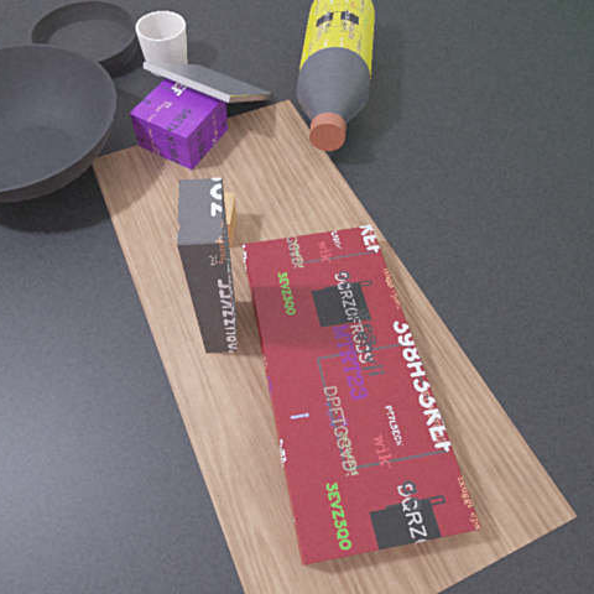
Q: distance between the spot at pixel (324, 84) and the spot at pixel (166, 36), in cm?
Around 20.4 centimeters

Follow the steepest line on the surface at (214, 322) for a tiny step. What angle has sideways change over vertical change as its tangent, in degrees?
Around 0 degrees

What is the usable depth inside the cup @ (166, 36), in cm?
Around 3.6 centimeters

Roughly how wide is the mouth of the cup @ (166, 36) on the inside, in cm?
Around 4.5 centimeters

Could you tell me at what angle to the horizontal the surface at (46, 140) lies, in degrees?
Around 0 degrees

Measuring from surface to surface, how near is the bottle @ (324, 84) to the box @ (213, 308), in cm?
Around 15.5 centimeters

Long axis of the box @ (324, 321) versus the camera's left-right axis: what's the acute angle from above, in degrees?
Around 78 degrees

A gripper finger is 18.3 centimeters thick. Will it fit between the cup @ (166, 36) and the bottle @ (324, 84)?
No

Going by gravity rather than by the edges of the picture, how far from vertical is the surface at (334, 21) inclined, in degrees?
Around 79 degrees

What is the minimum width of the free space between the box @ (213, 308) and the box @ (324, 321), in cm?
Around 1.2 centimeters

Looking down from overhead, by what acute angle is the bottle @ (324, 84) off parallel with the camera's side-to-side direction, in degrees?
Around 83 degrees

